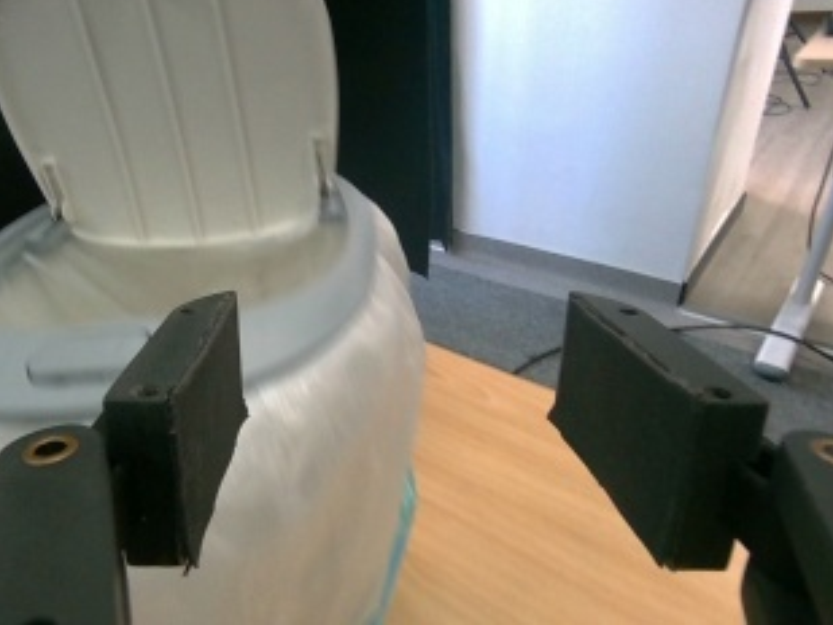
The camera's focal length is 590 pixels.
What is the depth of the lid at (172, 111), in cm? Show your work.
True size ≈ 16.6 cm
Edges: (4, 111), (335, 111)
Size in pixels = 335 - 4 = 331 px
Depth = focal length × true size / size in pixels = 590 × 16.6 / 331 = 29.6 cm
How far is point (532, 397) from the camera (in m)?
0.520
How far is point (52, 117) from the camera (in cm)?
29.3
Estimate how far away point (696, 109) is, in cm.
142.5
